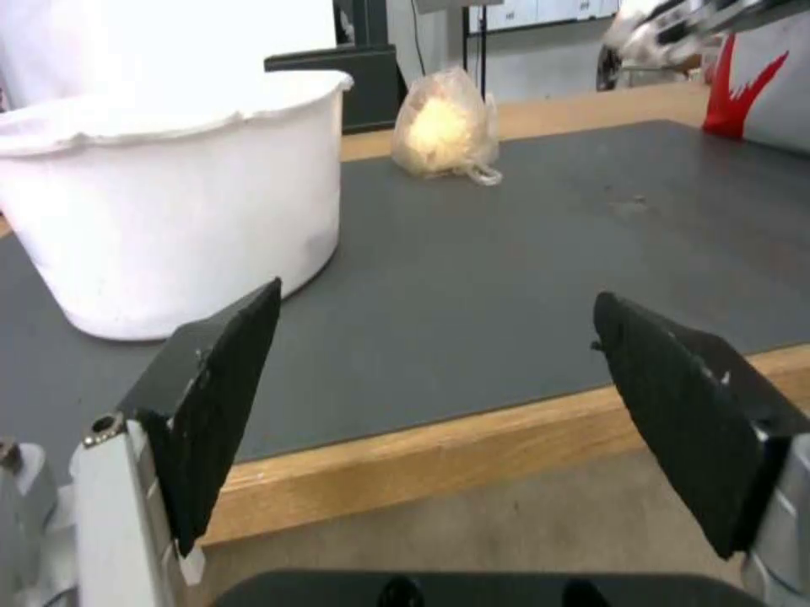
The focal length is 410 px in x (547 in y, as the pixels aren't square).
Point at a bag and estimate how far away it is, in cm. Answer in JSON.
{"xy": [445, 131], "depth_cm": 41.0}
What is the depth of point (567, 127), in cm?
57.6
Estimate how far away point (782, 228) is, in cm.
28.3
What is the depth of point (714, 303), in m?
0.223
